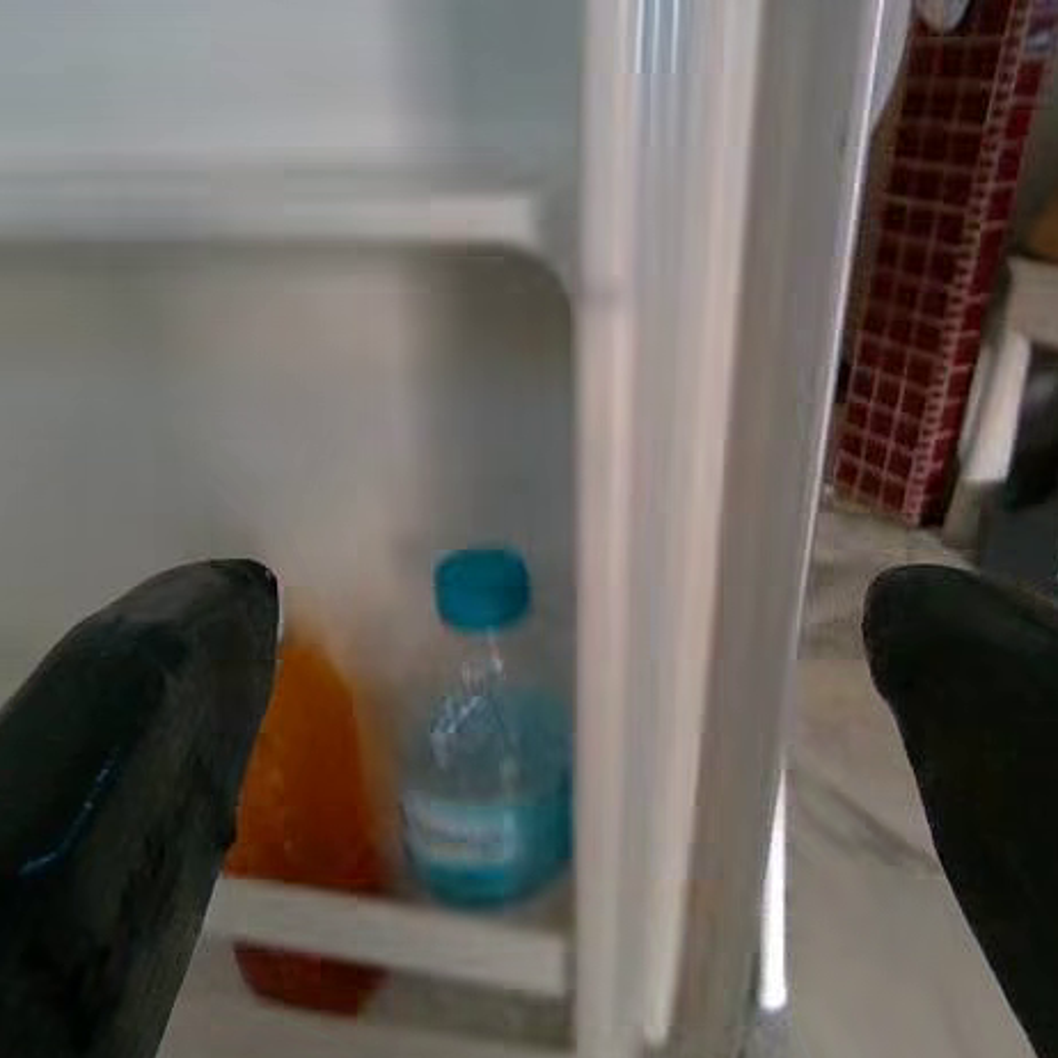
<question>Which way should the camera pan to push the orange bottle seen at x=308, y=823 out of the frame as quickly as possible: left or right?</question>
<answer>right</answer>
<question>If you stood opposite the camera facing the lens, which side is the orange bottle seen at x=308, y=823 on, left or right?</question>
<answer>right</answer>
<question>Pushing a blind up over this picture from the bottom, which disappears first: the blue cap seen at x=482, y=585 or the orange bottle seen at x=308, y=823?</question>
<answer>the orange bottle</answer>
